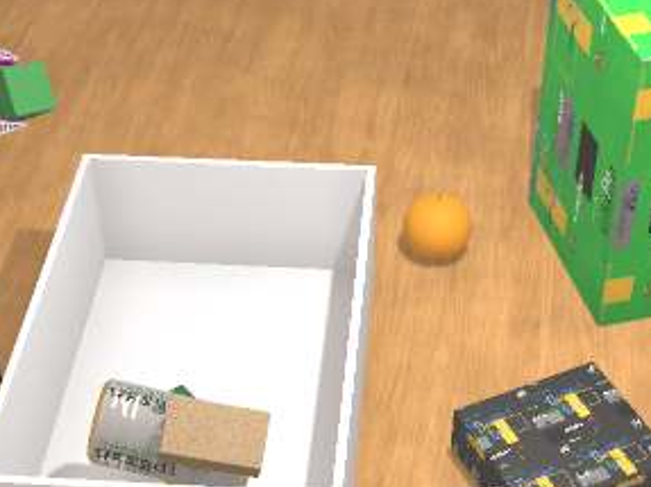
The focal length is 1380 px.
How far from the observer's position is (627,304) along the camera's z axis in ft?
3.993

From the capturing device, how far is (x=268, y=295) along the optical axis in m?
1.263

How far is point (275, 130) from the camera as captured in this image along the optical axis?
1.467 m

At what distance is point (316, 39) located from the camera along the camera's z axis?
5.256 feet

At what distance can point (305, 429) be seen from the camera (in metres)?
1.135

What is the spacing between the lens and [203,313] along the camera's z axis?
1.245m

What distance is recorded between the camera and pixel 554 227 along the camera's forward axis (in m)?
1.301

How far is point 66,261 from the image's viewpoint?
116.5 centimetres

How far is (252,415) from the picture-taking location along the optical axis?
0.975 m
